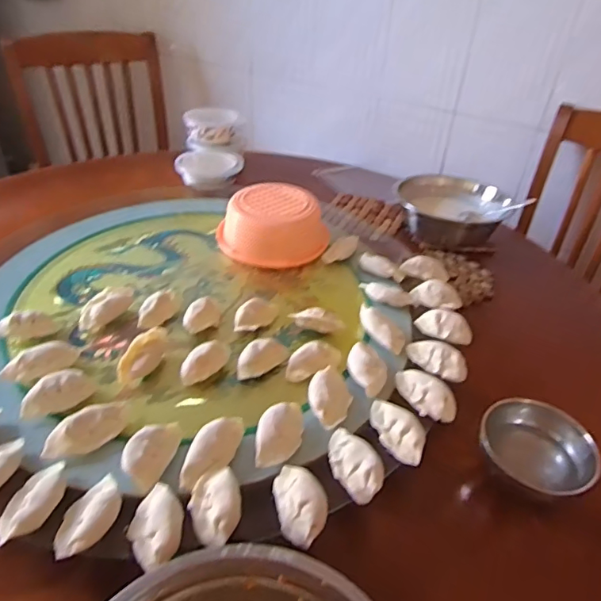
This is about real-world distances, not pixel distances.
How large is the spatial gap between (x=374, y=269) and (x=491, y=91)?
73.2cm

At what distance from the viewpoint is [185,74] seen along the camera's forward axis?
152.4 cm

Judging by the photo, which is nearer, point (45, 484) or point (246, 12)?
point (45, 484)

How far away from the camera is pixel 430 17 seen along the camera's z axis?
1150mm

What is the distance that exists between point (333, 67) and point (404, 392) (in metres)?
1.05

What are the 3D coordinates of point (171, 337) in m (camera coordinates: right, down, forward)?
(-0.153, 0.044, 0.591)

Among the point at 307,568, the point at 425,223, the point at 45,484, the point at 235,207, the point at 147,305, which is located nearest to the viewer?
the point at 307,568

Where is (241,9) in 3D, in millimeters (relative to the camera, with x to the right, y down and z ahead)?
(-161, -790, 1352)

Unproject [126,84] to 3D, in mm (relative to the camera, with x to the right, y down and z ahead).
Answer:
(-508, -631, 1452)

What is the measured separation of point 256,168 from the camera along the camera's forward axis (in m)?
1.02

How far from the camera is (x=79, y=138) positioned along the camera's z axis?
146.8 centimetres

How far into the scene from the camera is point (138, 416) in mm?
500

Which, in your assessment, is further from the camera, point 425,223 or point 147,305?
point 425,223

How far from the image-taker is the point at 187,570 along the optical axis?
372 millimetres

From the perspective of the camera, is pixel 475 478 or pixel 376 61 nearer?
pixel 475 478

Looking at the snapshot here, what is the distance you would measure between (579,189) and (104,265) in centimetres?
103.4

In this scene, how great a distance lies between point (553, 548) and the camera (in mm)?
480

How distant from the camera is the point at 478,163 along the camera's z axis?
1264 mm

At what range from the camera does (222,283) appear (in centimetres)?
68.6

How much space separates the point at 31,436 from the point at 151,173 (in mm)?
652

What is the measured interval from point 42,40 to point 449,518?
4.922 feet

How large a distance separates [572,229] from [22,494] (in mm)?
1210

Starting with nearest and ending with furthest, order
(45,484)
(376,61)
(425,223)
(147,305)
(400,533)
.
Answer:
(45,484), (400,533), (147,305), (425,223), (376,61)
